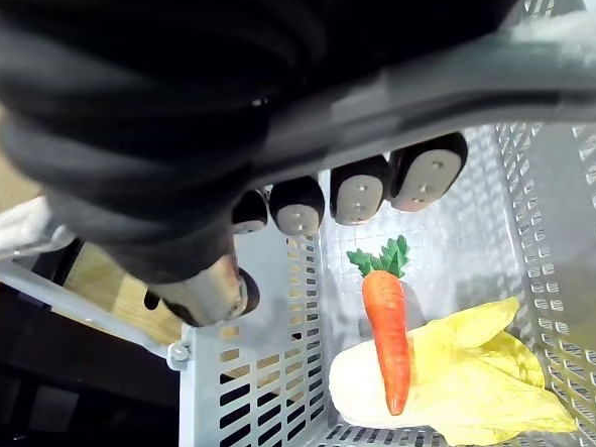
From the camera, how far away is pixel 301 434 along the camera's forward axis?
0.271 meters

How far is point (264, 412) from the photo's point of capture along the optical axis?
0.775ft

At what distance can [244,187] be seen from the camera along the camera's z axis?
71 millimetres

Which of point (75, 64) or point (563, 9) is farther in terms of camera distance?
point (563, 9)

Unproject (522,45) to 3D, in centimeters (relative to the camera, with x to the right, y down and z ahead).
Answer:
(4.0, -3.2, 5.5)

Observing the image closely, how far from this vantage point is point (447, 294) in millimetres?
311

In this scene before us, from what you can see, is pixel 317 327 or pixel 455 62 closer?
pixel 455 62

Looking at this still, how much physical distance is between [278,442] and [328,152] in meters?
0.265

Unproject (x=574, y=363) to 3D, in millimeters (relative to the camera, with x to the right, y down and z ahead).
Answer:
(193, 98, 209)

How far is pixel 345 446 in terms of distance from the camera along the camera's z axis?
0.852 ft

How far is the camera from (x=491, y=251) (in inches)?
11.96

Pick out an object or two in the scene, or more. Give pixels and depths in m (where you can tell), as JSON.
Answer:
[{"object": "orange carrot", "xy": [386, 323]}, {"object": "pale yellow cabbage", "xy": [465, 383]}, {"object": "white plastic basket", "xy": [253, 383], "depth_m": 0.229}]

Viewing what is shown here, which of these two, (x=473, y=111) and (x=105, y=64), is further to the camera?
(x=473, y=111)

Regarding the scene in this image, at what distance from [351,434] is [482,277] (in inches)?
7.73

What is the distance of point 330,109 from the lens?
64 mm

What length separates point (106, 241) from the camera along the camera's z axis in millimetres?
61

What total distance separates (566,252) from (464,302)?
11.5cm

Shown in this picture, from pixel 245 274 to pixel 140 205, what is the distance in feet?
0.258
